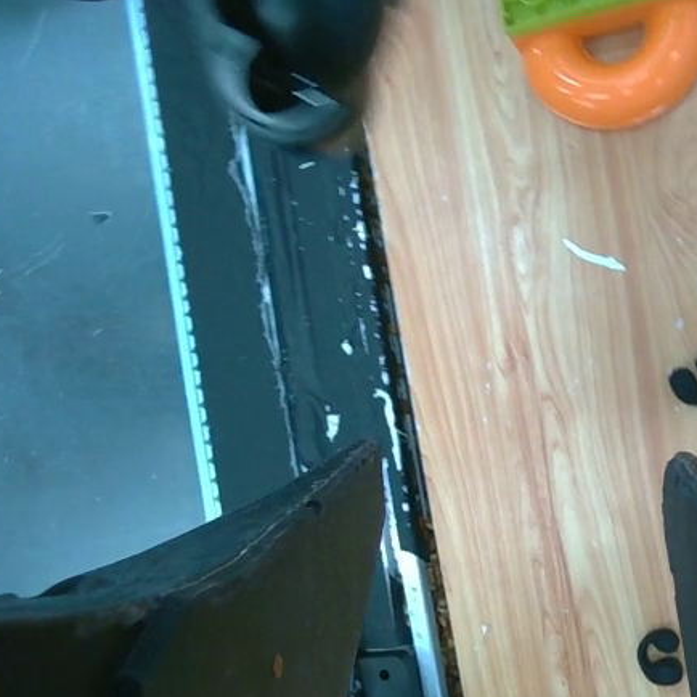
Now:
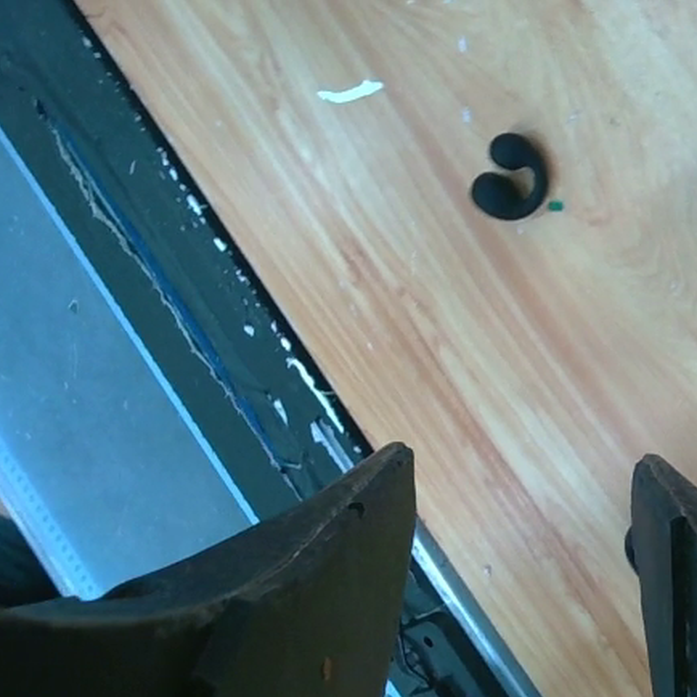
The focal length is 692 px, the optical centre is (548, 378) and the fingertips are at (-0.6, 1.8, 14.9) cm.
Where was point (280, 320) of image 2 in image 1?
[392, 358]
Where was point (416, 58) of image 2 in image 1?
[663, 273]
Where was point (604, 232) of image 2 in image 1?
out of view
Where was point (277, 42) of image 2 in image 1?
[549, 190]
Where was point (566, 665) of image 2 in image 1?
out of view
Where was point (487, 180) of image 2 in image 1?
[685, 373]
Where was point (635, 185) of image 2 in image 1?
out of view
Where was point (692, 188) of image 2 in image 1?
out of view
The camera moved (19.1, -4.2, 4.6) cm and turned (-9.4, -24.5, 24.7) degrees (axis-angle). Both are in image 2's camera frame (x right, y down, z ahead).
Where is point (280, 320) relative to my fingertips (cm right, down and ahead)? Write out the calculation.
In image 1: (392, 358)
Lens distortion: small
Corrected for the turn = (392, 358) rotated by (9.4, 24.5, -24.7) degrees = (665, 249)
Parallax in x = 665 − 280 = 385 px
Pixels from centre = 665 − 548 = 117 px
Depth = (focal length × move right − pixels from centre × move ahead) ÷ parallax = (692 × 19.1 − 117 × 4.6) ÷ 385 = (13217.2 − 538.2) ÷ 385 = 12679 ÷ 385 = 32.9 cm
Right of the camera = (x − centre x) × depth ÷ focal length = (280 − 548) × 32.9 ÷ 692 = -12.7 cm
Down from the camera = (y − centre y) × depth ÷ focal length = (320 − 378) × 32.9 ÷ 692 = -2.8 cm
From the fingertips = (right, down, depth) − fingertips = (-12.7, -2.8, 32.9) − (-0.6, 1.8, 14.9) = (-12.1, -4.6, 18.0) cm
Between the fingers? no
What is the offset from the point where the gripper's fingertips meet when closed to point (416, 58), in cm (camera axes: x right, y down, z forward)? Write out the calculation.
In image 1: (663, 273)
Lens distortion: small
Corrected for the turn = (663, 273) rotated by (9.4, 24.5, -24.7) degrees = (917, 5)
Parallax in x = 917 − 416 = 501 px
Pixels from centre = 917 − 548 = 369 px
Depth = (focal length × move right − pixels from centre × move ahead) ÷ parallax = (692 × 19.1 − 369 × 4.6) ÷ 501 = (13217.2 − 1697.4) ÷ 501 = 11519.8 ÷ 501 = 23.0 cm
Right of the camera = (x − centre x) × depth ÷ focal length = (416 − 548) × 23.0 ÷ 692 = -4.4 cm
Down from the camera = (y − centre y) × depth ÷ focal length = (58 − 378) × 23.0 ÷ 692 = -10.6 cm
From the fingertips = (right, down, depth) − fingertips = (-4.4, -10.6, 23.0) − (-0.6, 1.8, 14.9) = (-3.8, -12.4, 8.1) cm
Between the fingers? no
